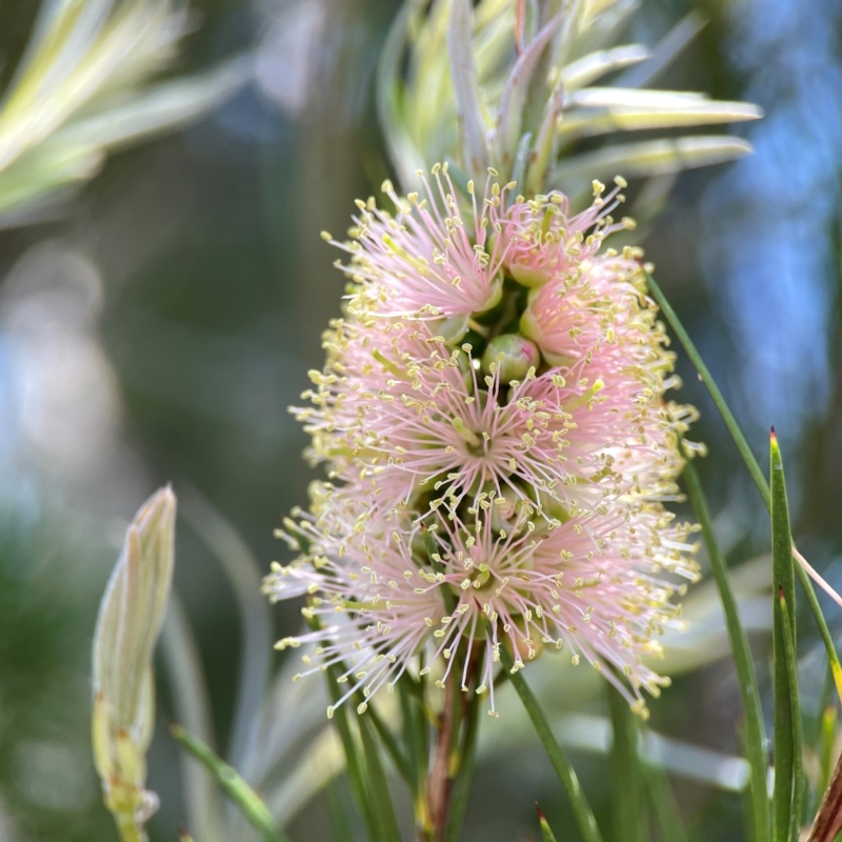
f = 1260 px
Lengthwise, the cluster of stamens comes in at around 0.044 metres.
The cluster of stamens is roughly 0.030 metres across.
